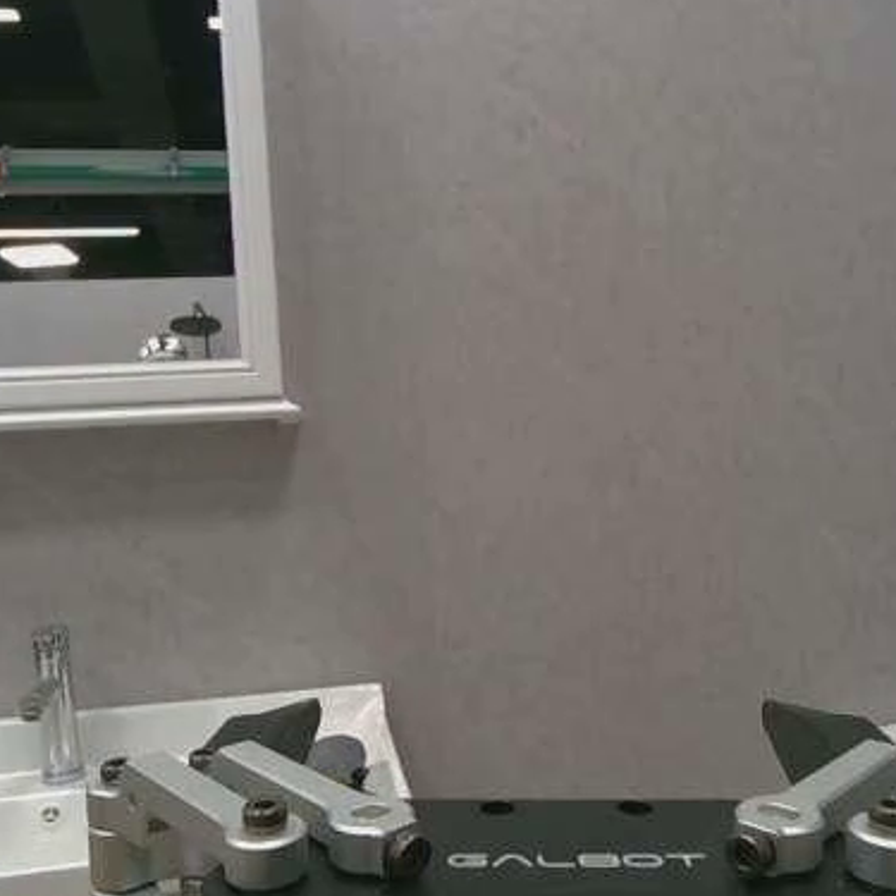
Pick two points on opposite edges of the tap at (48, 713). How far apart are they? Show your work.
Real size ≈ 19.6 cm
Endpoints: (38, 629), (57, 783)
Size in the image = sqrt((57 - 38)^2 + (783 - 629)^2) = 155 px
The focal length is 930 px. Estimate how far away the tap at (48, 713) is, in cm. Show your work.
Distance from the camera = focal length * real size / size in the image = 930 * 19.6 / 155 = 117.6 cm
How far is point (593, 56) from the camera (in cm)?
136.1
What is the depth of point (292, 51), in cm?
127.7
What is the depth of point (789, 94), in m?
1.420
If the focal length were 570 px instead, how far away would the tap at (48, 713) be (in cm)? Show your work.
Distance from the camera = focal length * real size / size in the image = 570 * 19.6 / 155 = 72.1 cm
